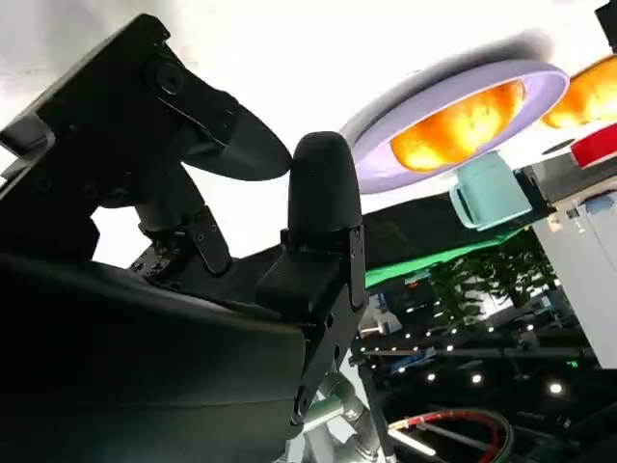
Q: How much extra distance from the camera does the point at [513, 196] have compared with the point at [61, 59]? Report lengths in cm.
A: 36.9 cm
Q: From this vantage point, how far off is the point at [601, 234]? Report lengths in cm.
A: 222.9 cm
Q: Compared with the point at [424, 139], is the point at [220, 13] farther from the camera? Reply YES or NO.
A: NO
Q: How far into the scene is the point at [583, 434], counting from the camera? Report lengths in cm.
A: 367.9 cm
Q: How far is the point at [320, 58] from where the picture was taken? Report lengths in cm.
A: 19.3 cm
